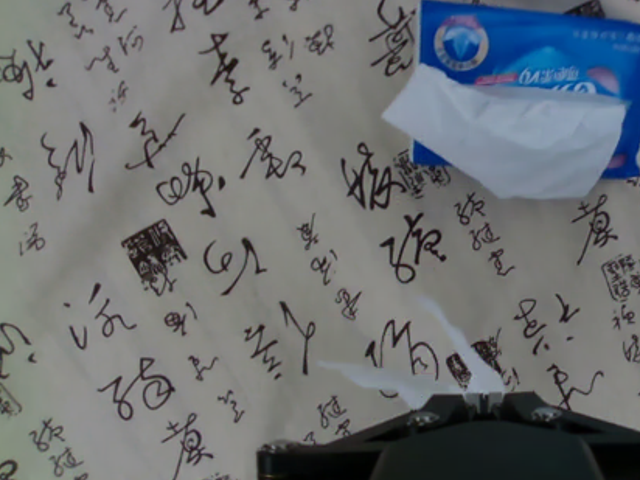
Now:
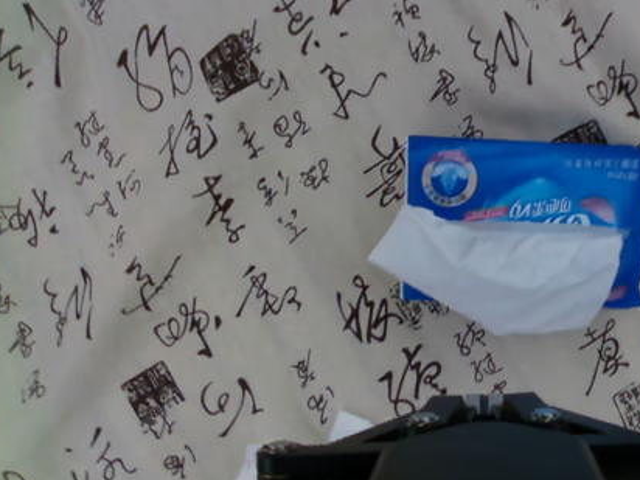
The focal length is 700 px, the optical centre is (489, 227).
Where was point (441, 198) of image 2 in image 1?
[453, 61]
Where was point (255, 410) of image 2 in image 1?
[258, 270]
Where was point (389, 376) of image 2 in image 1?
[390, 242]
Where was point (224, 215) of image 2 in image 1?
[229, 75]
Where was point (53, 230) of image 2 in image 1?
[50, 84]
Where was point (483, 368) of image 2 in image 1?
[481, 237]
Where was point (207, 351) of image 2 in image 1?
[210, 211]
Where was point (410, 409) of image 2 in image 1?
[410, 274]
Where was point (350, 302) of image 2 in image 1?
[354, 168]
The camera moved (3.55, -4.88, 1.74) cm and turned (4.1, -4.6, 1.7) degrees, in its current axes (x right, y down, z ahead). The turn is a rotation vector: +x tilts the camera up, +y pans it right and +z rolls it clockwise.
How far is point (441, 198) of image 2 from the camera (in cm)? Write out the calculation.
Match in image 1: (453, 61)
Lens distortion: small
With the camera's turn undone = (453, 61) rotated by (-4.1, 4.6, -1.7) degrees = (505, 114)
Shift in y = 114 − 198 = -84 px
Pixels from centre = 114 − 227 = -113 px
Depth = (focal length × move down − pixels from centre × move ahead) ÷ shift = (700 × (-4.88) − (-113) × 1.74) ÷ (-84) = (-3416 − (-196.62)) ÷ (-84) = -3219.38 ÷ (-84) = 38.3 cm
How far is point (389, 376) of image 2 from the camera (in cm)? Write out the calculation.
Match in image 1: (390, 242)
Lens distortion: small
With the camera's turn undone = (390, 242) rotated by (-4.1, 4.6, -1.7) degrees = (448, 294)
Shift in y = 294 − 376 = -82 px
Pixels from centre = 294 − 227 = 67 px
Depth = (focal length × move down − pixels from centre × move ahead) ÷ shift = (700 × (-4.88) − 67 × 1.74) ÷ (-82) = (-3416 − 116.58) ÷ (-82) = -3532.58 ÷ (-82) = 43.1 cm
